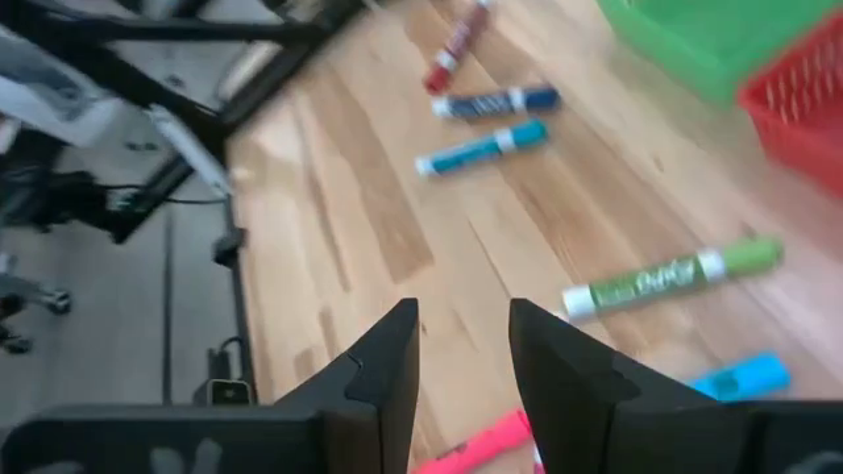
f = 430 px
the green marker at pixel x=751, y=256 from gripper fingertips ... 21.2 cm
gap fingertips the smooth light-blue marker at pixel x=756, y=375 ... 19.5 cm
fingertip-to-pink marker at pixel x=507, y=435 displacement ... right: 4.2 cm; down: 15.2 cm; forward: 11.0 cm
lateral correction for the red basket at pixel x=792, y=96 ... right
the red basket camera distance ... 23.9 cm
